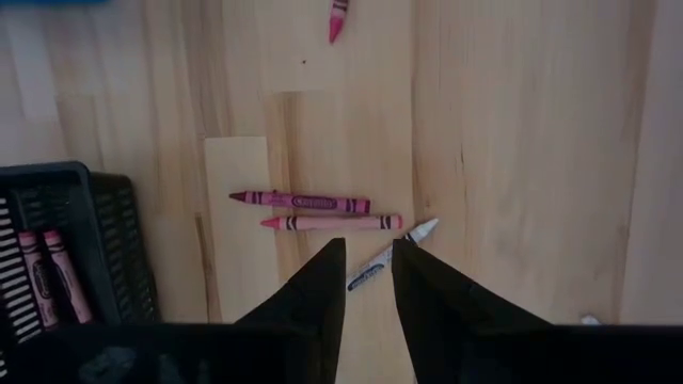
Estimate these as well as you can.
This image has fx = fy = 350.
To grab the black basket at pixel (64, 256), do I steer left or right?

Left

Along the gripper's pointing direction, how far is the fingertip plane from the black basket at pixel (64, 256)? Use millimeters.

~112 millimetres

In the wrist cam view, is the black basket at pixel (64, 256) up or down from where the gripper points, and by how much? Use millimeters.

Down by 66 millimetres

